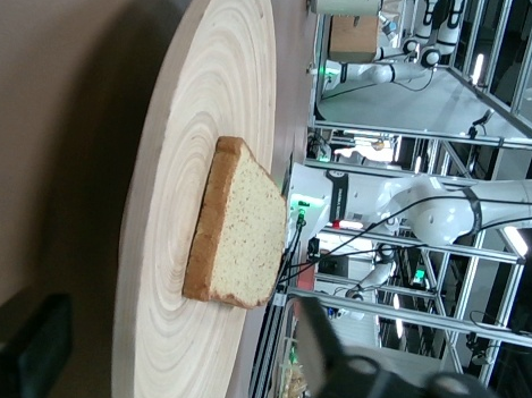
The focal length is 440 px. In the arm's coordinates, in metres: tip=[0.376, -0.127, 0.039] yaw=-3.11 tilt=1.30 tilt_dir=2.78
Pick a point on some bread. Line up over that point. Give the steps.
Bread: at (237, 229)
Spot straight below the gripper: (71, 283)
Gap right in the image ~ 0.142 m
Gap up in the image ~ -0.072 m, ignoring height (the point only appears above the landing spot because of the viewpoint)
Image right, in the arm's axes = (cos(yaw), sin(yaw)) = (cos(-3.11), sin(-3.11)) = (-1.000, -0.032)
Image up, in the arm's axes = (-sin(yaw), cos(yaw)) = (0.032, -1.000)
Move = gap right * image right + gap up * image up = 0.142 * (-1.000, -0.032) + (-0.072) * (0.032, -1.000) = (-0.144, 0.067) m
New position = tip + move = (0.376, -0.127) + (-0.144, 0.067) = (0.232, -0.060) m
Distance to move = sqrt((-0.144)**2 + 0.067**2) = 0.159 m
Lined up before the move (within 0.02 m)? 0.159 >= 0.02, so no
